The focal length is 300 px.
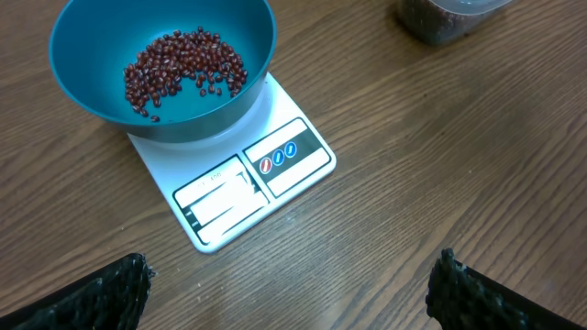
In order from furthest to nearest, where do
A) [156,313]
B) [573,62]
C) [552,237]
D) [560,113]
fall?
[573,62] → [560,113] → [552,237] → [156,313]

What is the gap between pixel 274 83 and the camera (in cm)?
30.9

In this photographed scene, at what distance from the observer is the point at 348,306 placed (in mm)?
252

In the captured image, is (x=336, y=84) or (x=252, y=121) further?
(x=336, y=84)

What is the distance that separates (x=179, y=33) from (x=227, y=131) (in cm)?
11.5

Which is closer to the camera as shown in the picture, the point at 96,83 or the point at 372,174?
the point at 96,83

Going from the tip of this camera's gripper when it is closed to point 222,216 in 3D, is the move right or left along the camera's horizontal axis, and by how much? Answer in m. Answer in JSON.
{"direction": "left", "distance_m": 0.062}

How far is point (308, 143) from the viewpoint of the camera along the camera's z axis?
0.290m

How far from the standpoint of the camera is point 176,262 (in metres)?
0.258

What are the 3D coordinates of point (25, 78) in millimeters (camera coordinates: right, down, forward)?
(-296, -97, 325)

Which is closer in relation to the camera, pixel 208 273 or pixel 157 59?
pixel 208 273

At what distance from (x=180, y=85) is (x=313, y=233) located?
0.185 metres

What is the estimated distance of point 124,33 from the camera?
27.6 centimetres

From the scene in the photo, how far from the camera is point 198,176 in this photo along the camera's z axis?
0.876 feet

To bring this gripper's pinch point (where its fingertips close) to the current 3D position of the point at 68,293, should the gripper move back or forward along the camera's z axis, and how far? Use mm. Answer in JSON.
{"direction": "back", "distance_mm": 29}

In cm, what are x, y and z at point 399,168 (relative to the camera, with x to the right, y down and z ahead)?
(10.8, 0.2, 30.5)

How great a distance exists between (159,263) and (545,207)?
14.74 inches

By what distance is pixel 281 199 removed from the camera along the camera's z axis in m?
0.271

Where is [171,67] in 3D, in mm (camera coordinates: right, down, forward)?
(-118, -94, 282)

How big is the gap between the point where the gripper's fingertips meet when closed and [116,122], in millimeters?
166

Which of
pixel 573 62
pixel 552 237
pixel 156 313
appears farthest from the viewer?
pixel 573 62

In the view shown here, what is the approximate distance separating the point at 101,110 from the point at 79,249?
4.96 inches

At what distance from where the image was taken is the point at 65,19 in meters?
0.226

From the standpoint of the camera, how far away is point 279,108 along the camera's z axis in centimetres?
29.8

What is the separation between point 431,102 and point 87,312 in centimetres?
35.7

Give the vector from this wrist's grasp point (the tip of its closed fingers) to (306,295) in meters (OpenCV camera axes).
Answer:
(0.011, 0.077, 0.158)

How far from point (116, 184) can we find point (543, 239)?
1.356 feet
